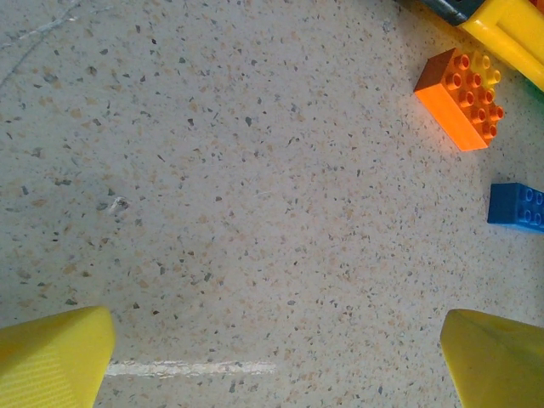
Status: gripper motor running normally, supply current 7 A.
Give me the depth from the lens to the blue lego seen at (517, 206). Looks like 9.6 inches.
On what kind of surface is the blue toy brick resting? The blue toy brick is resting on a pale speckled surface.
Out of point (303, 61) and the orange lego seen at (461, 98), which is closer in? It looks like point (303, 61) is nearer.
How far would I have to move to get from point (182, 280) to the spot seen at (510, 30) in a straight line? The distance is about 9.5 inches.
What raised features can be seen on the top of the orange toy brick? The top of the orange toy brick has rows of round raised studs.
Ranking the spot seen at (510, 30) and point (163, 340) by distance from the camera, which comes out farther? I'd go with the spot seen at (510, 30).
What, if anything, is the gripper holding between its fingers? The gripper is not holding anything between its fingers.
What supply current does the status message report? The status message reports a supply current of 7 A.
